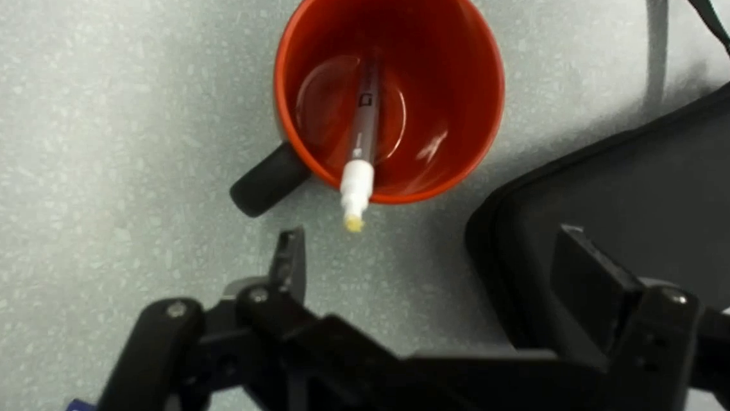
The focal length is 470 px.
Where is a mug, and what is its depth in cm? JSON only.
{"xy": [387, 10], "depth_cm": 20.0}
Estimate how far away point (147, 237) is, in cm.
23.9
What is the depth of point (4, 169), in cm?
22.7
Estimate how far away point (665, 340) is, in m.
0.092
